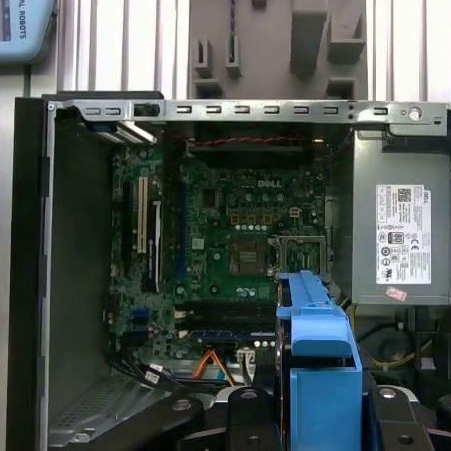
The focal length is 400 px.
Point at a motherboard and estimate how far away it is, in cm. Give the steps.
Pixel: (207, 236)
Opposite edges: (112, 249), (329, 257)
Span in the image = sqrt((329 - 112)^2 + (257 - 249)^2) = 217 px
Real span: about 24.6 cm
Depth = focal length * real span / span in the image = 400 * 24.6 / 217 = 45.3 cm
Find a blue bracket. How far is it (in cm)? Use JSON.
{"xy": [324, 391], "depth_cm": 11.7}
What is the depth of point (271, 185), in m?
0.448
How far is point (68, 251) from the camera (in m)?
0.333
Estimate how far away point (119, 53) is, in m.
0.474
